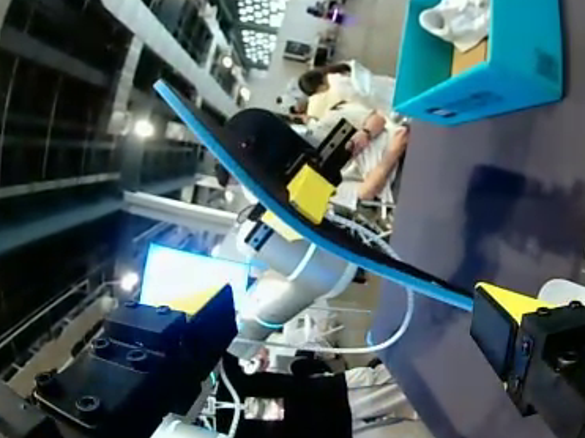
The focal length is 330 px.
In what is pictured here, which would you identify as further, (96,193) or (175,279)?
(96,193)

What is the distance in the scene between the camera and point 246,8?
274.17 inches

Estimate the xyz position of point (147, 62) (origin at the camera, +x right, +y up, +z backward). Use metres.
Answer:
(-3.169, 3.057, -5.901)

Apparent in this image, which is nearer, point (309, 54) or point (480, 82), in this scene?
point (480, 82)

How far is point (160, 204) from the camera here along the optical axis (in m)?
6.69

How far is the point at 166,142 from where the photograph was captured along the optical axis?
757.7cm

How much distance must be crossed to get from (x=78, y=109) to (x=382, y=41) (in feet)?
16.58

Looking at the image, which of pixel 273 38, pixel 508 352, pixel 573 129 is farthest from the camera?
pixel 273 38

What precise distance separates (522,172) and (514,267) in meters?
0.15

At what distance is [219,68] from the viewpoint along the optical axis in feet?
24.77

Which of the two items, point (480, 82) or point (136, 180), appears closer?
point (480, 82)

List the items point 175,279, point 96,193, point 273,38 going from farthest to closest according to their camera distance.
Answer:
point 273,38
point 96,193
point 175,279

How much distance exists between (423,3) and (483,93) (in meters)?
0.37

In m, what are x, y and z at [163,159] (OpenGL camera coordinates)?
(-3.214, 1.326, -7.650)

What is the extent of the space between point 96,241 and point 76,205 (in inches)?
40.03

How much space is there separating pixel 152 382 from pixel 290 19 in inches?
322.87

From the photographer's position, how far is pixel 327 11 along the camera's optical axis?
6531mm

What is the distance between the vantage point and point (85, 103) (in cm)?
473.6

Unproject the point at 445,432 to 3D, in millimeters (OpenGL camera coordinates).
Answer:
(260, -425, -492)

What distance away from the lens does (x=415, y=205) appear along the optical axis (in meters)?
0.81

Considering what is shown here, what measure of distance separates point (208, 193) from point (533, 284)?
7843 mm

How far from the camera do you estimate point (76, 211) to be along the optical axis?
17.367 feet

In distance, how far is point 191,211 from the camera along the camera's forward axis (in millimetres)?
6688
